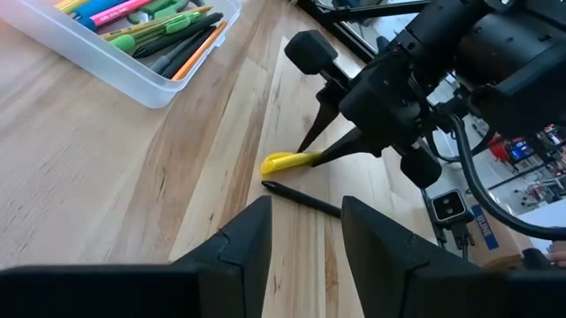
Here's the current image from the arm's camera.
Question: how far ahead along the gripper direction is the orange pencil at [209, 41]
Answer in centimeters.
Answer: 23.1 cm or so.

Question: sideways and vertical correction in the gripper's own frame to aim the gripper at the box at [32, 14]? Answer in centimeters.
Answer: Move the gripper 17.3 cm left and 8.2 cm up.

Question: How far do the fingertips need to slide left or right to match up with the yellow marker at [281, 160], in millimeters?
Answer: Probably 14 mm left.

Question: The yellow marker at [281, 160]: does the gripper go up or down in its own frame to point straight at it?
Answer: Go down.

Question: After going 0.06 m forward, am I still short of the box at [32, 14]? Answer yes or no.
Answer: yes

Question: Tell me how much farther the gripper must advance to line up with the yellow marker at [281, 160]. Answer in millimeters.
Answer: Still 172 mm.

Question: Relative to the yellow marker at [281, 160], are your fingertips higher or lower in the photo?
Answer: The fingertips are lower in the photo.

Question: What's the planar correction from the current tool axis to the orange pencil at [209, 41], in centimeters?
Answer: Shift 9.1 cm left and 7.2 cm up.

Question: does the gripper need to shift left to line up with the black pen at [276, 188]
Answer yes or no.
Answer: yes

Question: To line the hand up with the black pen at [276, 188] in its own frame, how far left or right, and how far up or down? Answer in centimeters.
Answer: Move 1.9 cm left and 5.9 cm down.

